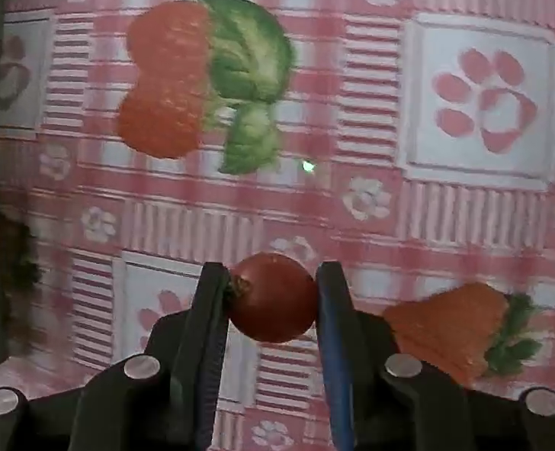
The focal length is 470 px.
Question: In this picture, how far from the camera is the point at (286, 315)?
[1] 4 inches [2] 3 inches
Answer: 1

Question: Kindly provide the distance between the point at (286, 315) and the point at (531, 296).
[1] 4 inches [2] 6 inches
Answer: 2

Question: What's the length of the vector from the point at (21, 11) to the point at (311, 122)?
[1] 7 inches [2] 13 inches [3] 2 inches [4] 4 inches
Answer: 1

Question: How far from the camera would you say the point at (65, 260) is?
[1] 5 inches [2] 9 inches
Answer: 2

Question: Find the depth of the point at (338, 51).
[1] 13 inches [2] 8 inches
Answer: 2

